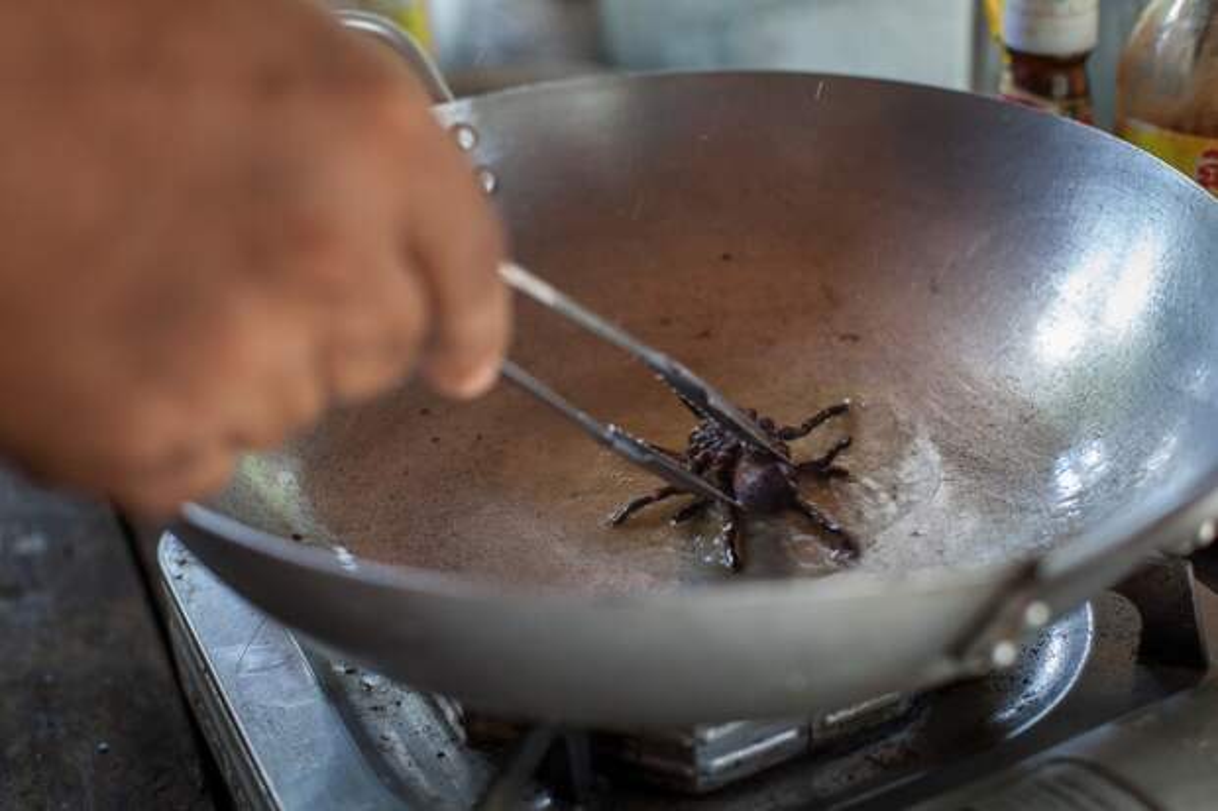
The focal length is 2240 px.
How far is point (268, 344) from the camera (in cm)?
52.2
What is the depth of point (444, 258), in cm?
53.7
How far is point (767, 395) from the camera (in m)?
0.83
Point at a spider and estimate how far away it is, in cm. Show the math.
Position in the image: (753, 480)
Opposite edges: (613, 513), (849, 474)
Size in pixels = √((849 - 613)² + (513 - 474)²) = 239 px
Actual size ≈ 8.0 cm
Depth = focal length × actual size / size in pixels = 2240 × 8.0 / 239 = 75.0 cm
